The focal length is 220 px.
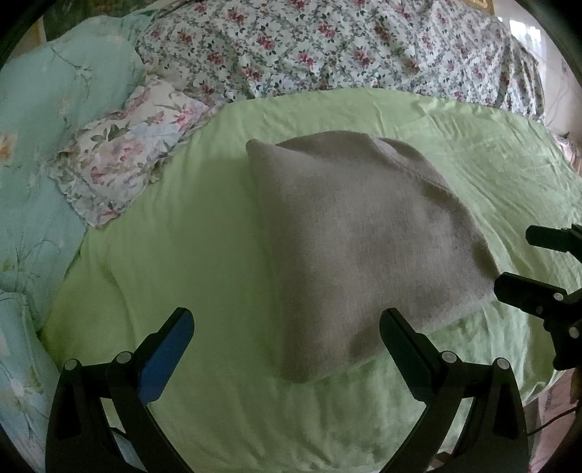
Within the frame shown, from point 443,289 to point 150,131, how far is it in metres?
0.575

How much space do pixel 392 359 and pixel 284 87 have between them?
2.058ft

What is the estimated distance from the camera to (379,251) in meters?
0.180

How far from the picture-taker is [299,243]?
178mm

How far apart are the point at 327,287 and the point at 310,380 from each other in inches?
2.82

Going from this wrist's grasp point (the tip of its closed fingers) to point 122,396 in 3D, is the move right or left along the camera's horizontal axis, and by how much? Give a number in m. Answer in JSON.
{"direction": "left", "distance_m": 0.052}

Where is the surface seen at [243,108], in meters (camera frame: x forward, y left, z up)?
(0.478, 0.109, 0.337)

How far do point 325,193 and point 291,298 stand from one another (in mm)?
104

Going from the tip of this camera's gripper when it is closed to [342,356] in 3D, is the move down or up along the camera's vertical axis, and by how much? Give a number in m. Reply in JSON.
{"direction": "down", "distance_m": 0.047}

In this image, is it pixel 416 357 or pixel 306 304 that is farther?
pixel 306 304

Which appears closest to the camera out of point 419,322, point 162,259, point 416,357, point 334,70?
point 416,357

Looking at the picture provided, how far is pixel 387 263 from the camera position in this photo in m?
0.176

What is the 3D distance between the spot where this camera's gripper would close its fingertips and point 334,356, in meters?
0.060

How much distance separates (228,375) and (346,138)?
0.318 metres

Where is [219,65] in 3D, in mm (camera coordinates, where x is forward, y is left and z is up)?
(433, 181, 474)

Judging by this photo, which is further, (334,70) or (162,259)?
(334,70)

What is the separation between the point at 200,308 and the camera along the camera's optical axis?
0.224 metres

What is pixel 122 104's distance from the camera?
365mm

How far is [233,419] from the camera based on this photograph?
0.498ft

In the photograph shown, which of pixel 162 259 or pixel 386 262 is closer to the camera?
pixel 386 262

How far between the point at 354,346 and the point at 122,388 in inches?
5.89

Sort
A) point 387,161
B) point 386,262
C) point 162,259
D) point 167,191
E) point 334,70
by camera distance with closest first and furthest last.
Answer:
point 386,262, point 387,161, point 162,259, point 167,191, point 334,70

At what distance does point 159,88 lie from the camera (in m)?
0.405

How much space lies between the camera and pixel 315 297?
6.26 inches

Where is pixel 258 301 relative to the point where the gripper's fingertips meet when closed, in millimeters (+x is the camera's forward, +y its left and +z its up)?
(90, 29, -23)

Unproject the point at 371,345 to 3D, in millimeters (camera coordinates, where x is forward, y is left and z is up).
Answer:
(148, -64, -76)

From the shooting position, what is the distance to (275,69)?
0.452 metres
